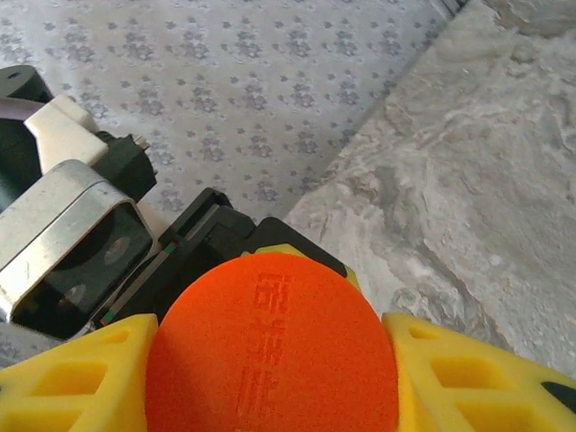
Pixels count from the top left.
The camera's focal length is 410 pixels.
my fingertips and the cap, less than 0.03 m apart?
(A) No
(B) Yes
(B) Yes
